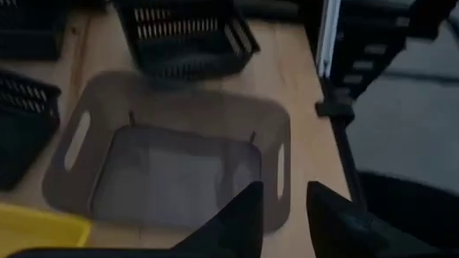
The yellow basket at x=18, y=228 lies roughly 27.3cm from the fingertips.
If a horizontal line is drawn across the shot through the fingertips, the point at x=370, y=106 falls above it.
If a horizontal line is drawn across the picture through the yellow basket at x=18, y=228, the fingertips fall above it.
